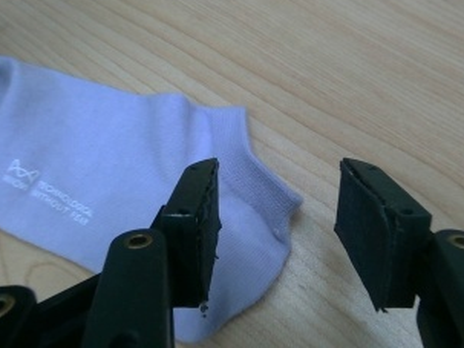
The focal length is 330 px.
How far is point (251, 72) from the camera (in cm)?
17.0
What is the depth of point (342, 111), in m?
0.155
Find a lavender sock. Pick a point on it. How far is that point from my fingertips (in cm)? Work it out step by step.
Where the fingertips would meet: pixel (276, 183), depth ~ 11.2 cm
Lavender sock: pixel (80, 170), depth ~ 14.8 cm
Ahead = object depth - fingertip depth = 14.8 - 11.2 = 3.6 cm
Right of the fingertips ~ -8.5 cm
Down from the fingertips ~ -0.3 cm
Total distance = sqrt(ahead**2 + right**2 + down**2) = sqrt(3.6**2 + (-8.5)**2 + (-0.3)**2) = 9.2 cm
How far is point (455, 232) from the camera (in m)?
0.069
